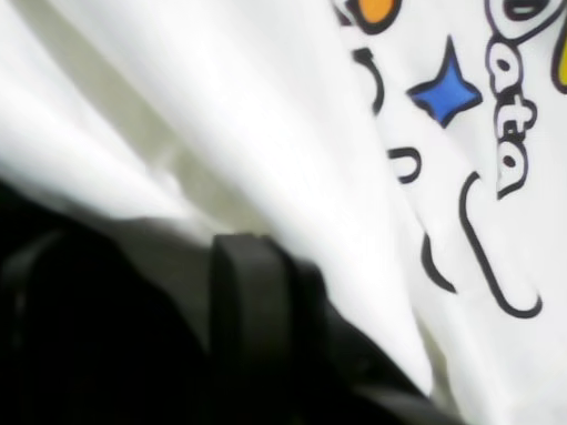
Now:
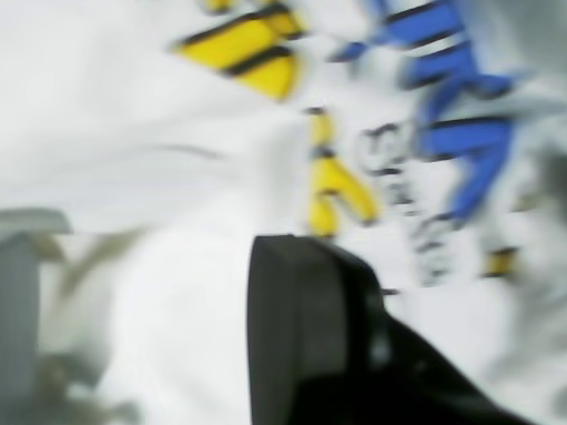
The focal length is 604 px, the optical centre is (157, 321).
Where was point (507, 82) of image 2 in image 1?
out of view
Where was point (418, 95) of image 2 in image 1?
out of view
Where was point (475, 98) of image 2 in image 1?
out of view
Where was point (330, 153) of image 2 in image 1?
out of view
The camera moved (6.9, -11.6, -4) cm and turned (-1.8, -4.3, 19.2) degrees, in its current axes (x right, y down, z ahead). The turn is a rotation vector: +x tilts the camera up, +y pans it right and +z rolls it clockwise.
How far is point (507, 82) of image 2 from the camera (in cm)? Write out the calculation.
Match in image 1: out of view, so can't triangulate
Depth ~ 28.9 cm
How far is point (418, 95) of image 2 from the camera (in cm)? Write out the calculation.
Match in image 1: out of view, so can't triangulate
Depth ~ 26.7 cm
